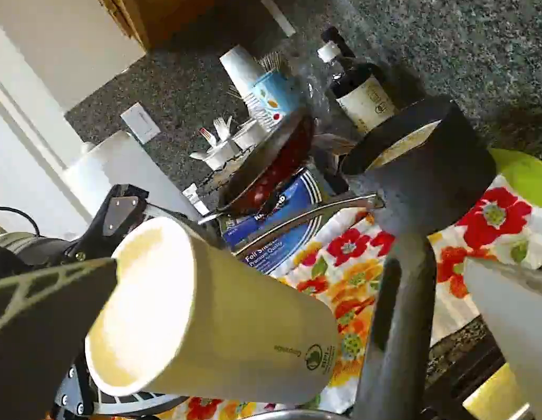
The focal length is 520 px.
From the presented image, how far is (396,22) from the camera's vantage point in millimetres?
691

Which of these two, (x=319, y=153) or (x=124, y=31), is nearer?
(x=319, y=153)

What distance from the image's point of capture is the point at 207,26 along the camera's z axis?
1507mm

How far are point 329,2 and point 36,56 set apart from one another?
3.394ft

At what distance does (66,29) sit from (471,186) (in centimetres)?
137.8

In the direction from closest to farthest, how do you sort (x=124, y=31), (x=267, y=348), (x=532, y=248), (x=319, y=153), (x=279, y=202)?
(x=267, y=348) < (x=532, y=248) < (x=279, y=202) < (x=319, y=153) < (x=124, y=31)

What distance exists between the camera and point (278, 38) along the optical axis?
1.270m

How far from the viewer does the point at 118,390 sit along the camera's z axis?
0.218 metres

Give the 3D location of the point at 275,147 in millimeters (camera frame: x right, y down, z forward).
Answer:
(6, -96, 812)

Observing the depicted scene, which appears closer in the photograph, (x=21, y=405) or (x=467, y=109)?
(x=21, y=405)

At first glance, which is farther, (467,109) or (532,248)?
(467,109)

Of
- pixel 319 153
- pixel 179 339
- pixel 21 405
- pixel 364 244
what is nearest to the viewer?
pixel 21 405

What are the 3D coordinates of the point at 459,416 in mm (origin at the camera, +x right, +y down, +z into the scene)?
(110, 123, 303)

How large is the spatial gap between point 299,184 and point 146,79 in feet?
3.293

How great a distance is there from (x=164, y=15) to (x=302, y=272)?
75.5 cm

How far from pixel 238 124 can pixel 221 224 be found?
864 mm

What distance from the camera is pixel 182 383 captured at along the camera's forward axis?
0.707 ft

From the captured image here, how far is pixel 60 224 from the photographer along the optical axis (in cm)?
183.9

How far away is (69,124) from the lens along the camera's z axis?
1530mm

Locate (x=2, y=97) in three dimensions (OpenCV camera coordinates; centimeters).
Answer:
(-87.5, -34.8, 160.2)

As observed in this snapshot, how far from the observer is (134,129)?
5.056ft

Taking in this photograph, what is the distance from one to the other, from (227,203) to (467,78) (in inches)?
15.66

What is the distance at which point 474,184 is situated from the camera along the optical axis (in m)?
0.501
